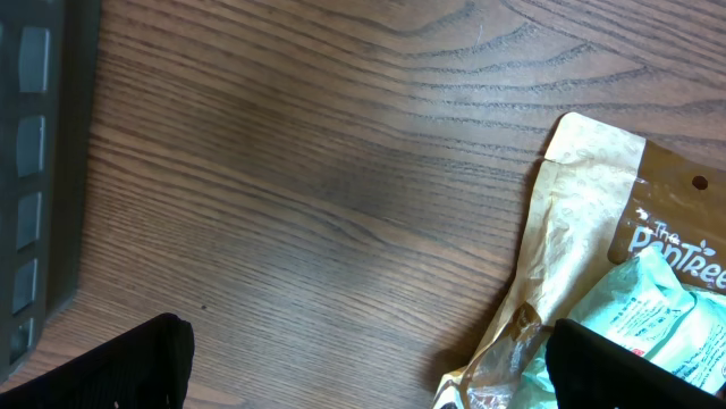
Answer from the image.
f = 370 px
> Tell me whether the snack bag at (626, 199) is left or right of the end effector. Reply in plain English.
To bring the tool in line with the snack bag at (626, 199), nudge it right.
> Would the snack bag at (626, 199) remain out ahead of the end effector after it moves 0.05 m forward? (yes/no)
yes
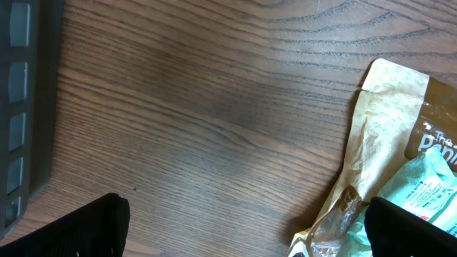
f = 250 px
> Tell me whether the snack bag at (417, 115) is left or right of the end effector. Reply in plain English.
To bring the tool in line with the snack bag at (417, 115), nudge it right.
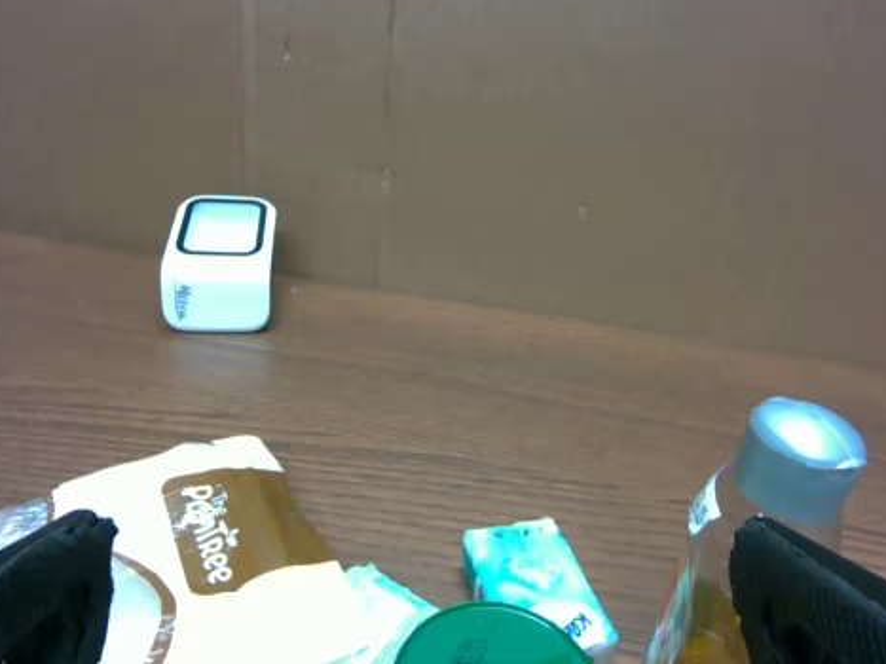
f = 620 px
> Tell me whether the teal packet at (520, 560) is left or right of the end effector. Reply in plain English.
To bring the tool in line with the teal packet at (520, 560), nudge it right.
